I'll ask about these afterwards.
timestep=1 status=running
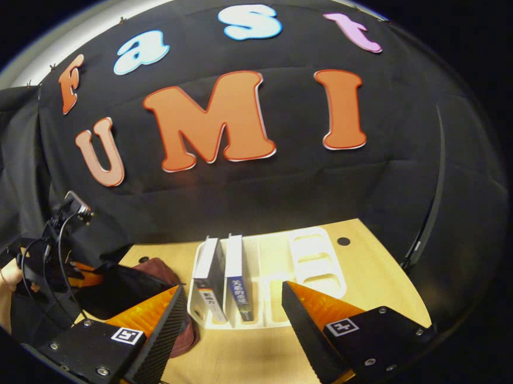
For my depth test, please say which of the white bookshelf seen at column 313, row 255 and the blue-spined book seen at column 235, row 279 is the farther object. The white bookshelf, I'd say.
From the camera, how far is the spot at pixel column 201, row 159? I'd say 57.5 cm.
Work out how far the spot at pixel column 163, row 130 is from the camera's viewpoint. The spot at pixel column 163, row 130 sits about 51.2 cm away.
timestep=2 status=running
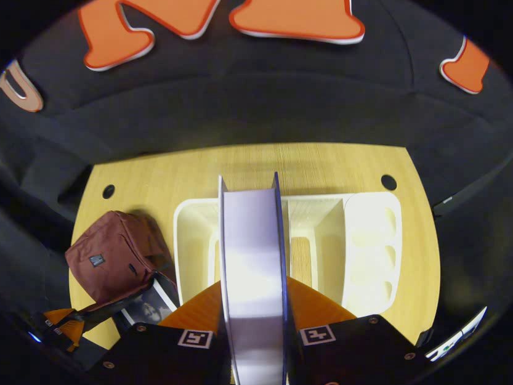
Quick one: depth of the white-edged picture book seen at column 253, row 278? Looks like 11.4 cm.
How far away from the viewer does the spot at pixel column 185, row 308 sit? Estimated at 9.6 cm.
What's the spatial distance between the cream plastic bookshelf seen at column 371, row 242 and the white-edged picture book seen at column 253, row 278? About 22.9 cm apart.
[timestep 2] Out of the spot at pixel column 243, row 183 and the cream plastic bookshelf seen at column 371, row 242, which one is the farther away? The farther one is the spot at pixel column 243, row 183.
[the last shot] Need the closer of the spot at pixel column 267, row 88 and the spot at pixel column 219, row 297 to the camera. The spot at pixel column 219, row 297 is the nearer one.
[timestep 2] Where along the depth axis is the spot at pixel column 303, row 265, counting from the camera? It's 37.9 cm away.
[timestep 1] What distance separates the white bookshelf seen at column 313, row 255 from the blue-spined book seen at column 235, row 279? I get 23.5 cm.
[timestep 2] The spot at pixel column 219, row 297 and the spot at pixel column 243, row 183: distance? My estimate is 38.5 cm.
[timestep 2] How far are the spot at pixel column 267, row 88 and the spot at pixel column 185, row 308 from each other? They're about 31.2 cm apart.
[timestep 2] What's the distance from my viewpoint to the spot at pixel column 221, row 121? The camera is 35.6 cm from the spot at pixel column 221, row 121.
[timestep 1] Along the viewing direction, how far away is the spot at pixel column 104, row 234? Depth: 71.7 cm.
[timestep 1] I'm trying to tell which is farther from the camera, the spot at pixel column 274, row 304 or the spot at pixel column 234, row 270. The spot at pixel column 274, row 304 is farther.
